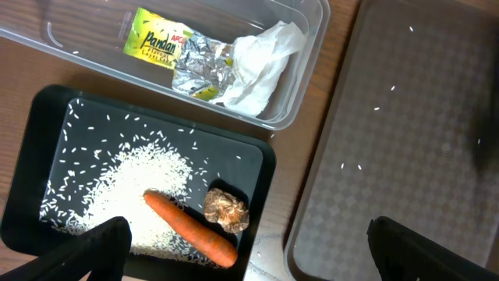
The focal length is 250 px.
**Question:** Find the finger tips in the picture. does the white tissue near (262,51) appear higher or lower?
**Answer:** Higher

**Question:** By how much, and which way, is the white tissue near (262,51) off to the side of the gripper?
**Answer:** Right: 1.2 cm

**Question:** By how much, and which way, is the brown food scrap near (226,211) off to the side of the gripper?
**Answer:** Left: 3.0 cm

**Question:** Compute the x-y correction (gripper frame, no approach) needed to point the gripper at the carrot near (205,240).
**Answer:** Left: 5.4 cm, down: 16.7 cm

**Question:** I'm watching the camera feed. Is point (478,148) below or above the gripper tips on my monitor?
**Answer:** Above

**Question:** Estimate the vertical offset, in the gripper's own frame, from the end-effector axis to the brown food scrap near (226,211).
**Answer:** Down: 13.7 cm

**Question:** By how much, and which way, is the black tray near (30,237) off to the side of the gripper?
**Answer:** Left: 25.8 cm

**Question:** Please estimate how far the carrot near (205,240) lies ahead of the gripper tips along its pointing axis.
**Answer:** About 14.7 cm

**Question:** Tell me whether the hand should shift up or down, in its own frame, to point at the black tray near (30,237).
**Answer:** Down

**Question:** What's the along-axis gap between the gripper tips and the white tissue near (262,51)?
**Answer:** About 22.7 cm

